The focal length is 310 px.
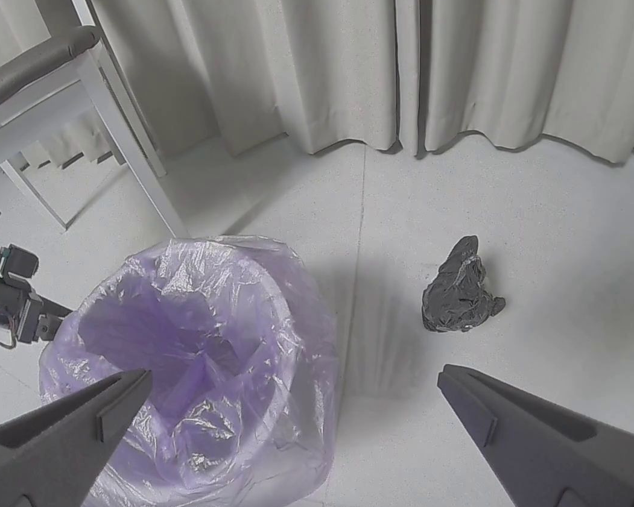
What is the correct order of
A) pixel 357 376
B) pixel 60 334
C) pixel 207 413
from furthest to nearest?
pixel 357 376 > pixel 60 334 > pixel 207 413

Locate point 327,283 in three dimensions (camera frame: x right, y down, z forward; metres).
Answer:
(0.017, 0.050, 0.521)

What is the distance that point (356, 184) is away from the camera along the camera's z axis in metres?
0.645

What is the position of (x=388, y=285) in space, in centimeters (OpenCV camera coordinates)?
(11.4, 5.2, 50.1)

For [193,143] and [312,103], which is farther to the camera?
[193,143]

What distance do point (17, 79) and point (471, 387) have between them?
450mm

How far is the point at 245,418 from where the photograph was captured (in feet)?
0.632

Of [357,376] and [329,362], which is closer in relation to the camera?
[329,362]

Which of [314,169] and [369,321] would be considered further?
[314,169]

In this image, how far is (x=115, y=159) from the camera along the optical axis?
89.1 cm

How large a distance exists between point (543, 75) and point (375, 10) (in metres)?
0.367

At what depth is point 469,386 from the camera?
8.2cm

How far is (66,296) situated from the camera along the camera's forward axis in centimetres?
55.7

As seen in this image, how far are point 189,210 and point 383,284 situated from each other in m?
0.468

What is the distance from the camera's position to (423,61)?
0.510m

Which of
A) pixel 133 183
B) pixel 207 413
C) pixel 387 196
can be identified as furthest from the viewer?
pixel 133 183

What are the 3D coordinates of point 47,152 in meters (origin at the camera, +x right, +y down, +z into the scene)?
(-0.989, -0.351, 0.865)

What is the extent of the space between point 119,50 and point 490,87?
83.7 centimetres

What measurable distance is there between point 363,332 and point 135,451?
1.147 ft

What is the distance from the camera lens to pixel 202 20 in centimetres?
49.4

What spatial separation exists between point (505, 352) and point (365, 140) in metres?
0.525

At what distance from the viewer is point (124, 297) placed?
0.283m

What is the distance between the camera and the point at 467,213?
0.554 metres
